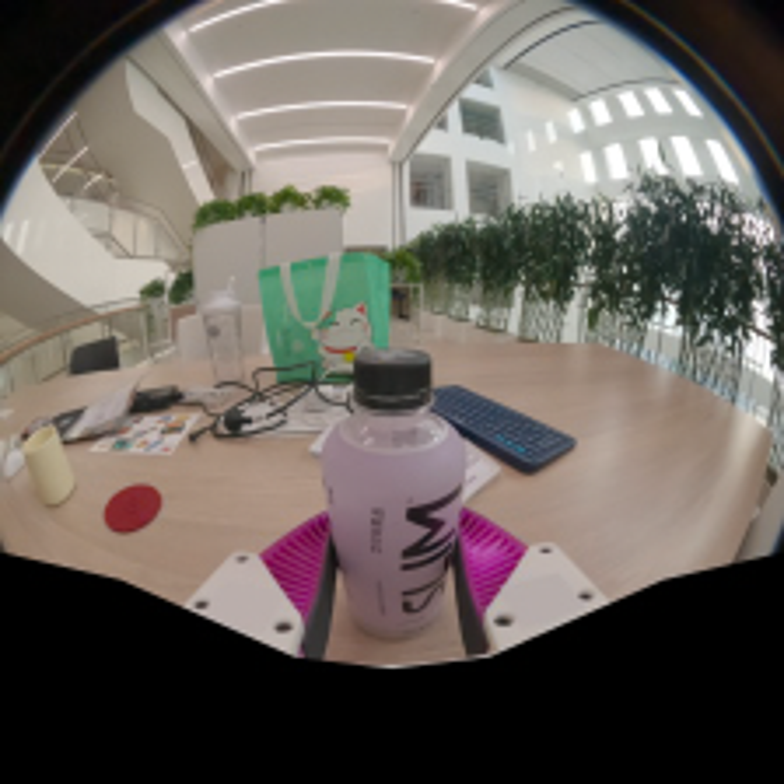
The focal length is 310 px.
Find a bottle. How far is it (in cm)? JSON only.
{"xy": [393, 470], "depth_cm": 9.1}
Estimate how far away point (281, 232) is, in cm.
254.7
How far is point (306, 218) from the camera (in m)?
2.56
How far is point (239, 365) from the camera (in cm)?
60.9
